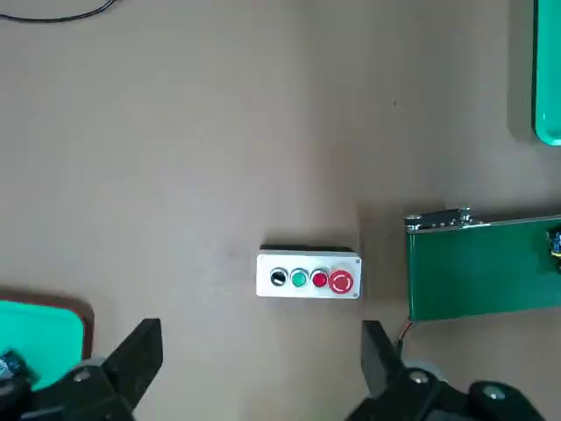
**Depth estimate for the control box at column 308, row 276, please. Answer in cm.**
54.7

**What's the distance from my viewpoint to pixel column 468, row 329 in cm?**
64.3

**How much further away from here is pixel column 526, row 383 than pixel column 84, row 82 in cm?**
9.1

